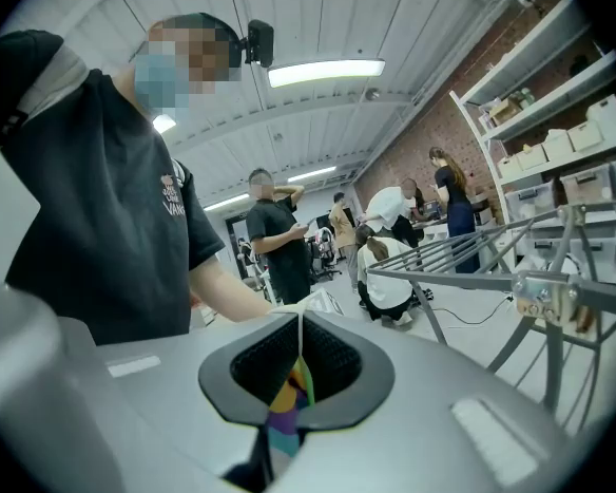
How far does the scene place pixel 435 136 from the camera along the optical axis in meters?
1.752

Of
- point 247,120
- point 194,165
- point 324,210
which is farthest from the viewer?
point 324,210

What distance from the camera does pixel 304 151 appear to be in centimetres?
299.7

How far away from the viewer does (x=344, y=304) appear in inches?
85.29

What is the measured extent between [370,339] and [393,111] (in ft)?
11.982

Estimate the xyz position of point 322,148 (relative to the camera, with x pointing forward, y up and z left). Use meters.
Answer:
(3.066, 2.121, -0.325)

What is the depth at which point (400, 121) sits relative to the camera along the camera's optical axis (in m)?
2.133

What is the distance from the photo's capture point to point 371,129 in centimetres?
269.4

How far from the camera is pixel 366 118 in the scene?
2.321 m

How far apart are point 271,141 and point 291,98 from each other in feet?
3.006

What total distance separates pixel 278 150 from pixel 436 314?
11.084 ft

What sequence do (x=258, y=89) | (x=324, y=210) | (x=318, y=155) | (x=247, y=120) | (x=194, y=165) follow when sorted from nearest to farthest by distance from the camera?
1. (x=258, y=89)
2. (x=247, y=120)
3. (x=194, y=165)
4. (x=318, y=155)
5. (x=324, y=210)

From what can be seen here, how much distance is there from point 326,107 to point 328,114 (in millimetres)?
461

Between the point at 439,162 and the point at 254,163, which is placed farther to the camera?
the point at 254,163

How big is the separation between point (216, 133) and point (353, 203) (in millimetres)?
4318

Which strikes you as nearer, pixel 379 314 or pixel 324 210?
pixel 379 314

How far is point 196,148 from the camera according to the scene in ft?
5.340

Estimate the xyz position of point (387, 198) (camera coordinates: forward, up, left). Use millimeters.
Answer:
(1743, 555, -959)

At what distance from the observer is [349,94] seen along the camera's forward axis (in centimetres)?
166.4

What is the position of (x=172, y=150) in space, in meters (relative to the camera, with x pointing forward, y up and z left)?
(1.549, 1.311, 1.896)

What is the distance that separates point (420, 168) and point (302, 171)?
8.433ft

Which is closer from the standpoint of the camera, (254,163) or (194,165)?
(194,165)

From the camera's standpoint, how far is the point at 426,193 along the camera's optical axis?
2.437 meters
